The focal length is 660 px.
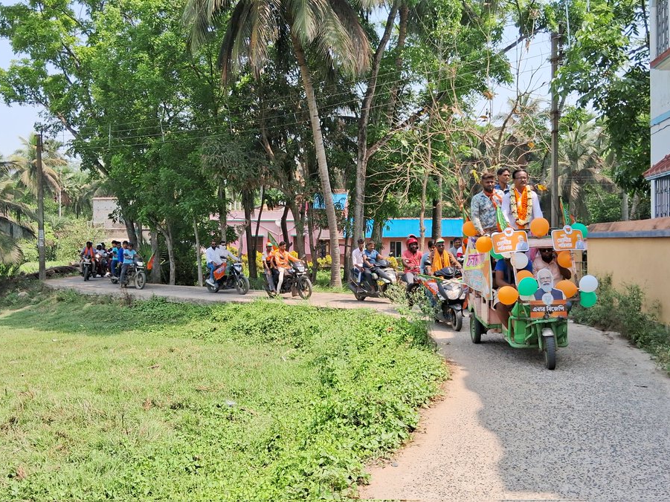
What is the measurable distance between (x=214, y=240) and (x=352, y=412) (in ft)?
45.7

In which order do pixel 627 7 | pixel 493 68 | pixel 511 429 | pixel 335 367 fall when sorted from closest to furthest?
pixel 511 429 < pixel 335 367 < pixel 627 7 < pixel 493 68

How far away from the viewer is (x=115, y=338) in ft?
45.4

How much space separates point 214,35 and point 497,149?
826cm

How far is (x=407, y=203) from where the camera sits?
22951 millimetres

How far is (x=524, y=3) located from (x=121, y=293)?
47.9 feet

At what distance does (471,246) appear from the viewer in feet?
30.9

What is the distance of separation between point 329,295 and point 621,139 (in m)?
8.03

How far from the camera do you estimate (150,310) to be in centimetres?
1725

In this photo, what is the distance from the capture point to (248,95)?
69.7 feet

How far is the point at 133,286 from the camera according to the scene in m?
22.5

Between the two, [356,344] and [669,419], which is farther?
[356,344]

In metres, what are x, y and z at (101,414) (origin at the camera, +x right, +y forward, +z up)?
(-2.61, 7.44, -1.83)

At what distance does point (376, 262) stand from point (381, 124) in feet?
21.7

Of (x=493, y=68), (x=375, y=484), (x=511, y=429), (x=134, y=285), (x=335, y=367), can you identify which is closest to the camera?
(x=375, y=484)

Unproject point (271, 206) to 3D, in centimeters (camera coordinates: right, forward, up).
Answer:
(-254, 2678, 181)

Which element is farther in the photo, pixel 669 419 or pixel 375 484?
pixel 669 419

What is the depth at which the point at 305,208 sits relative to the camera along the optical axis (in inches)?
905

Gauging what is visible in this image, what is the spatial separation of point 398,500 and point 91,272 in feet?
84.8

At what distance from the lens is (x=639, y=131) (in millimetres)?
15153

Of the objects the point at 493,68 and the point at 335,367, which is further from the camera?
the point at 493,68

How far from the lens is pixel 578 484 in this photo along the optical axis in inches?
173

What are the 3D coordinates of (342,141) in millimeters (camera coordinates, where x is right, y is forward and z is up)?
(244, 21718, 3584)
